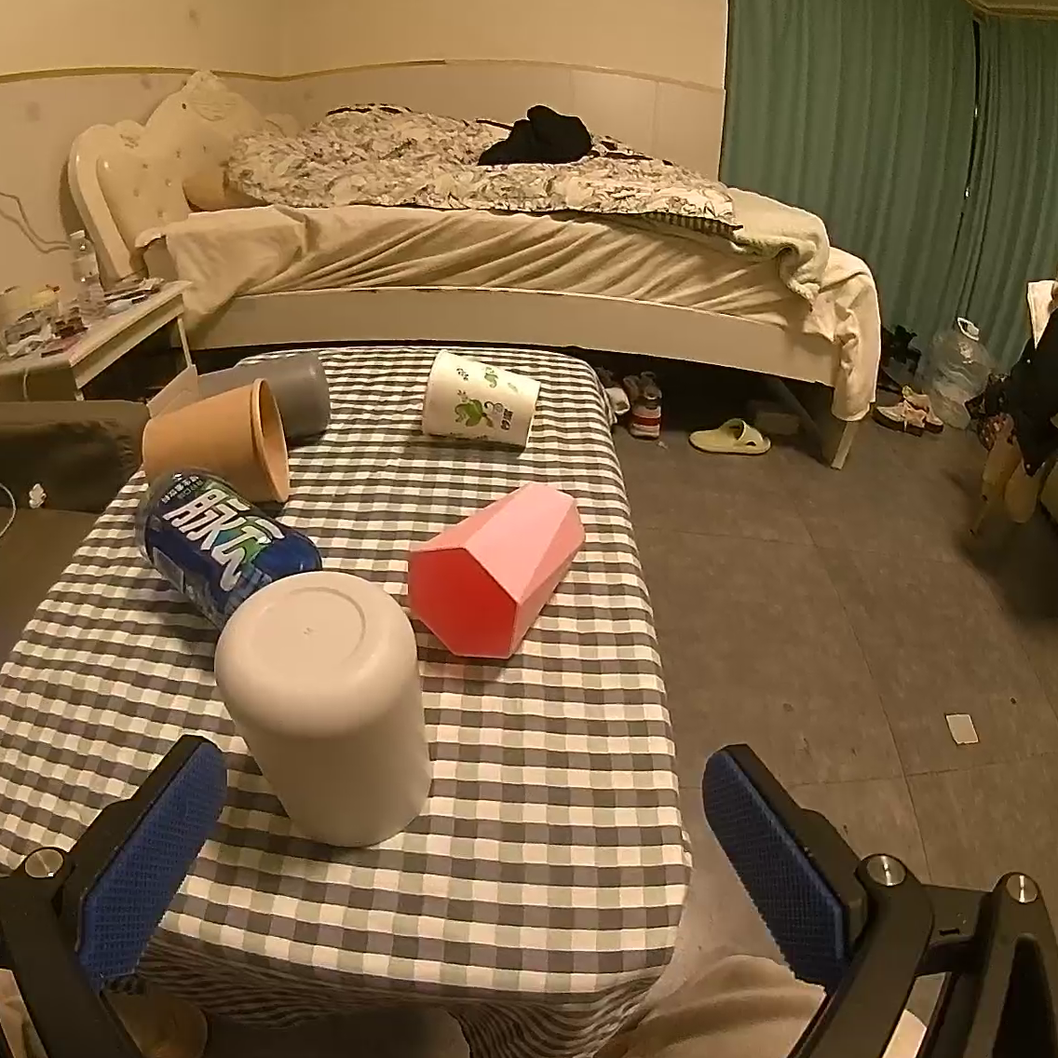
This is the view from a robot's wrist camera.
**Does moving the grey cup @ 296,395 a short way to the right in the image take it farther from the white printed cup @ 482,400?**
no

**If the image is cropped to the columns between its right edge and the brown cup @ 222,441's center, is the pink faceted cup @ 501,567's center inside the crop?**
yes

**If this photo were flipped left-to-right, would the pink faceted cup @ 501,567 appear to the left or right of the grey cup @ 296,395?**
left

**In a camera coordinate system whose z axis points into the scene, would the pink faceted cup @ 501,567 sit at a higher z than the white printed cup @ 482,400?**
no

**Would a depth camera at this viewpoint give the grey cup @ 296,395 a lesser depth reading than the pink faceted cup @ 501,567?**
no

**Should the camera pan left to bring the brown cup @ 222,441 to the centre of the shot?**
yes

